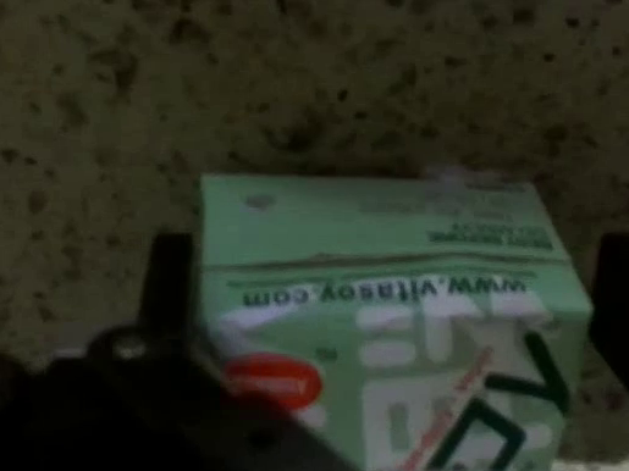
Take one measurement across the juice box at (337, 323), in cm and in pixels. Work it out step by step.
True size ≈ 6.1 cm
Opposite edges: (199, 320), (587, 330)
Size in the image = √((587 - 199)² + (330 - 320)²) = 388 px
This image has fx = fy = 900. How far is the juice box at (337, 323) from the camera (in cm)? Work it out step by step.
Depth = focal length × true size / size in the image = 900 × 6.1 / 388 = 14.1 cm
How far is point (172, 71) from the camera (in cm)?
16.9
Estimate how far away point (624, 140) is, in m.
0.172
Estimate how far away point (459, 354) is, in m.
0.142
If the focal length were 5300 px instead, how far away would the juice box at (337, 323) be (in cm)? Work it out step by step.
Depth = focal length × true size / size in the image = 5300 × 6.1 / 388 = 83.3 cm
